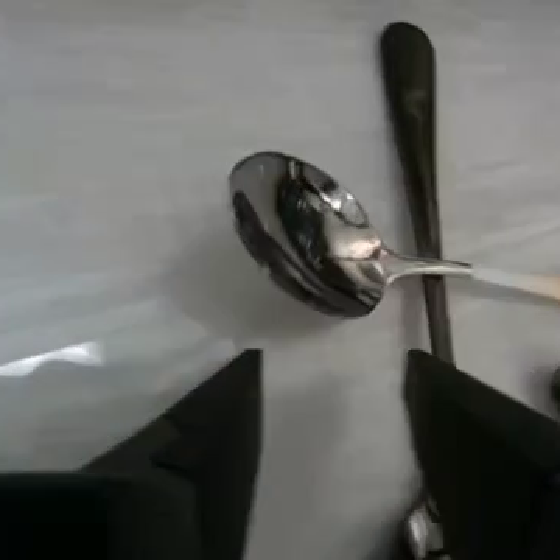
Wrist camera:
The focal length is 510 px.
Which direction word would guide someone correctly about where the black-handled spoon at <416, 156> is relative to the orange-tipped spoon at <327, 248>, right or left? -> Right
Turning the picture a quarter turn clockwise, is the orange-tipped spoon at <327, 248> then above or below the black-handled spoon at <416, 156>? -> Above
